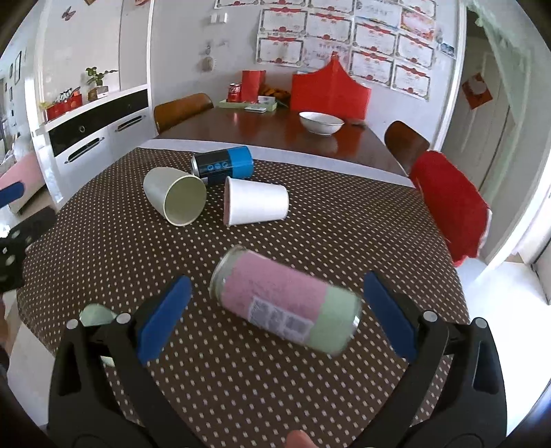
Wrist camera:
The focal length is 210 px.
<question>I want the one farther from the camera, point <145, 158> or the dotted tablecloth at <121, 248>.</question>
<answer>Point <145, 158></answer>
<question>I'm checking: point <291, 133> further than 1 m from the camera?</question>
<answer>No</answer>
